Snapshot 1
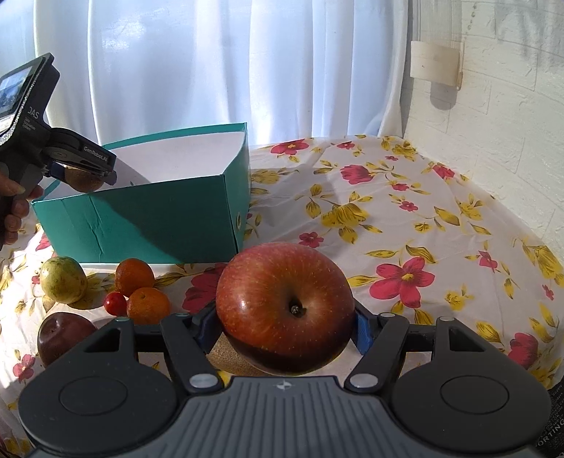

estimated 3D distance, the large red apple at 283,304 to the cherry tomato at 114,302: 22.8 cm
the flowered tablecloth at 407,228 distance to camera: 35.1 cm
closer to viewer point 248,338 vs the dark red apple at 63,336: point 248,338
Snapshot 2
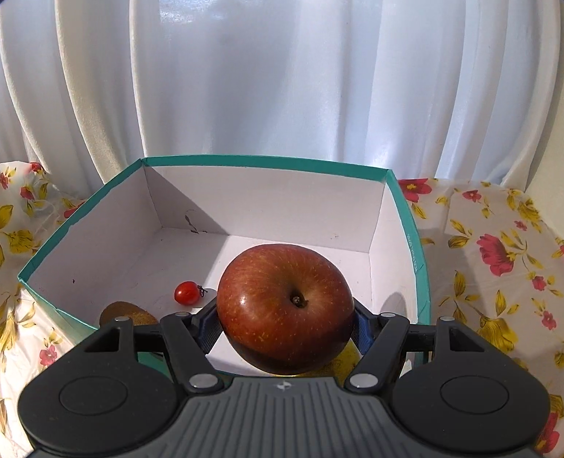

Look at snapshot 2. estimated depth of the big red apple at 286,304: 9.9 cm
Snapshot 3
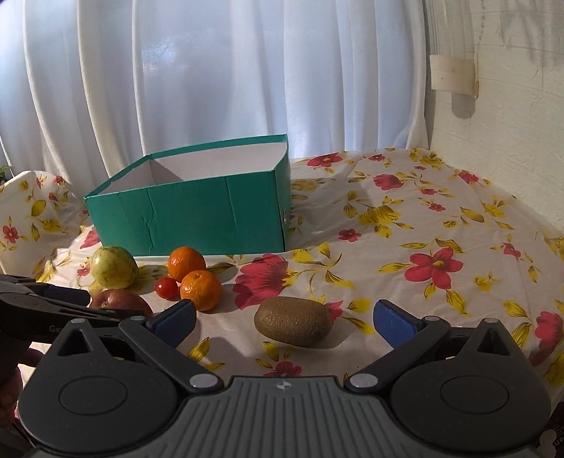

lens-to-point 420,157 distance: 63.3 cm
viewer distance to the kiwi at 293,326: 20.5 cm
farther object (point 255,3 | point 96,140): point 96,140
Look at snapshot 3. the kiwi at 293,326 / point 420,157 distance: 61.6 cm
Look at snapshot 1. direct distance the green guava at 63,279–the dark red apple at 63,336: 9.4 cm
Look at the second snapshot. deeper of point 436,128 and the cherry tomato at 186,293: point 436,128
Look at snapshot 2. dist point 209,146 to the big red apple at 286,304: 36.1 cm
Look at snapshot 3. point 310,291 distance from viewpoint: 27.8 cm
